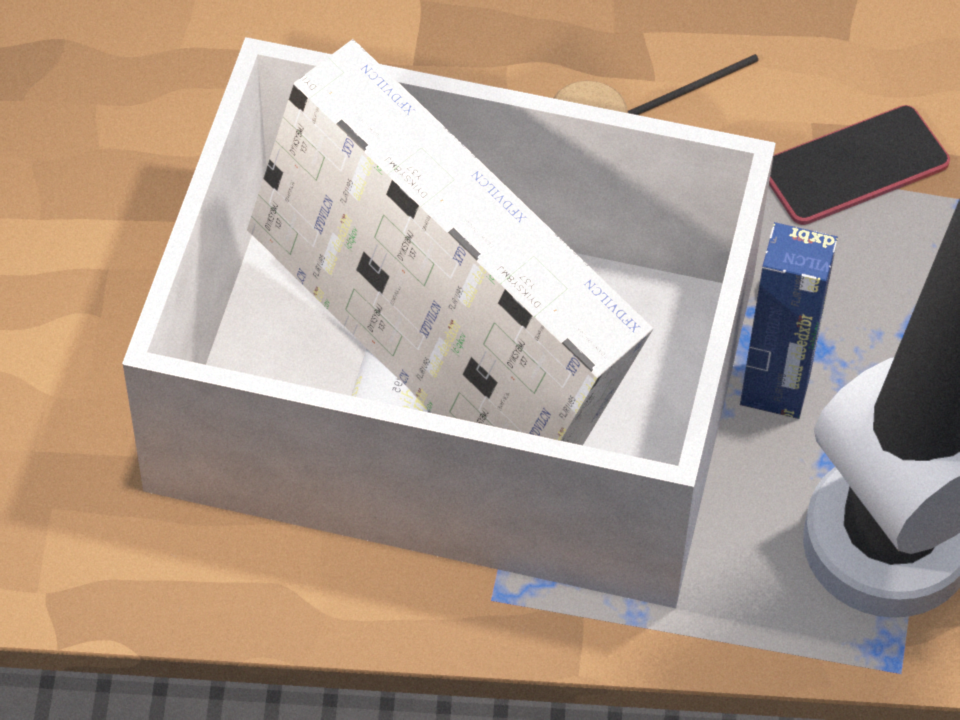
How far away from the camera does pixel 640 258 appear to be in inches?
87.50

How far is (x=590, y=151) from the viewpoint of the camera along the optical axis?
2.13 metres

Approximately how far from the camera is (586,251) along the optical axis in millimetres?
2232

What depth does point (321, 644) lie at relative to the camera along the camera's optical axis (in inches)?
80.66

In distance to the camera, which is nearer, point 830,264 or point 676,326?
point 830,264

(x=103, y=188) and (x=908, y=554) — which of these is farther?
(x=103, y=188)

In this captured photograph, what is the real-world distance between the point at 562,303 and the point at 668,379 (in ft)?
0.91

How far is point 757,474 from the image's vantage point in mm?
2131

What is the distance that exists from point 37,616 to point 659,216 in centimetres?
55.0

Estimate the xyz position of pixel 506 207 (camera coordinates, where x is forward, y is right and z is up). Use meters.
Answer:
(1.941, 0.018, 0.103)

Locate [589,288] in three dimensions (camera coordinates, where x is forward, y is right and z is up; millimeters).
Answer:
(1926, 73, 48)

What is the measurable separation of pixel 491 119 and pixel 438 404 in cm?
21.9

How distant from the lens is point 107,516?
210.5 centimetres

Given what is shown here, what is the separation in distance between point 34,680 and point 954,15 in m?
1.18

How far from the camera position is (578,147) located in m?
2.13

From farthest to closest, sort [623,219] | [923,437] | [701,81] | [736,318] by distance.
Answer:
[701,81]
[623,219]
[736,318]
[923,437]

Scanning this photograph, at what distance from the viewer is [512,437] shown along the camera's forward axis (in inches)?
76.61
